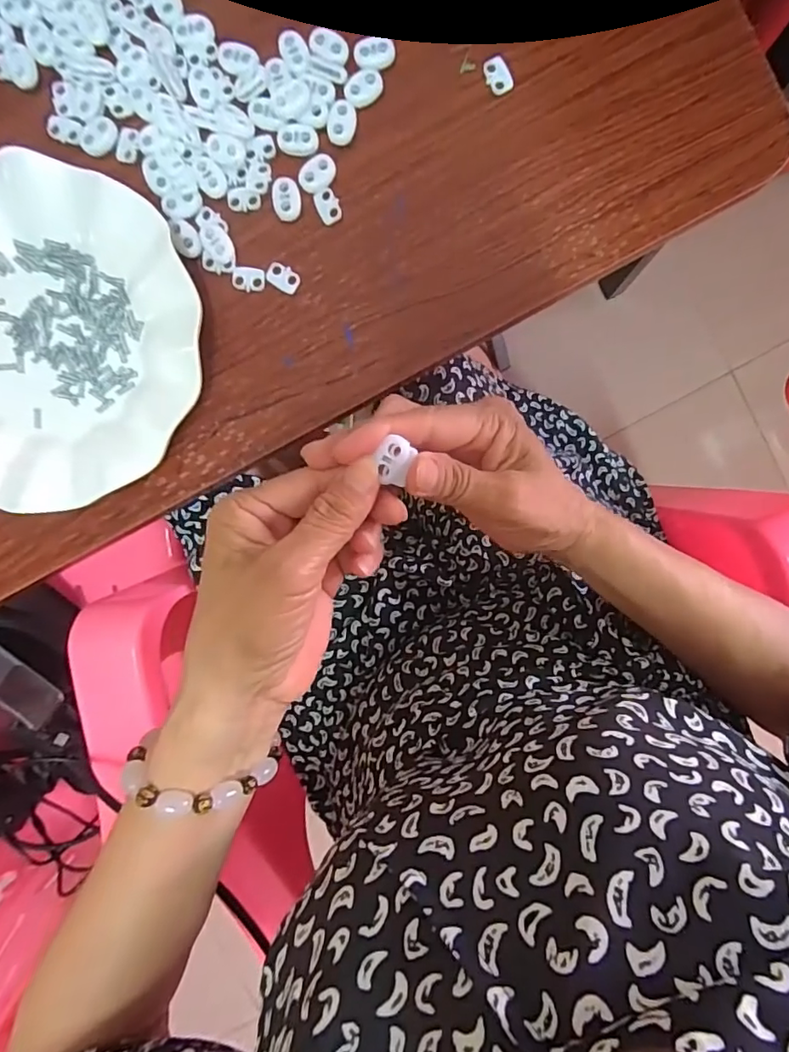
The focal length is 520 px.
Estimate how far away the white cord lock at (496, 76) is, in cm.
29.7
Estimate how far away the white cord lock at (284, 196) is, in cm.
30.0
